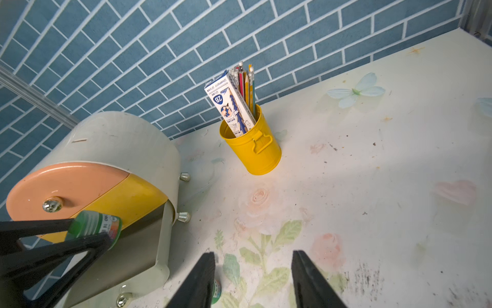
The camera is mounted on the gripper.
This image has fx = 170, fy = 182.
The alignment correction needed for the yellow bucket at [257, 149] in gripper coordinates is 1.5 centimeters to the right and 4.7 centimeters down.
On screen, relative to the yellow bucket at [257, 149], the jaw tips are lower.
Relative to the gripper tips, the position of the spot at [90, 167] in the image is higher.
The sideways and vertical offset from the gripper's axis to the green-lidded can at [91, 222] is 14.2 centimeters to the left and 2.8 centimeters down.
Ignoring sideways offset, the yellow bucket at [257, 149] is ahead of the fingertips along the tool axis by 25.0 centimeters.
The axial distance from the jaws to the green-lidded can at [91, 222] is 5.1 centimeters.
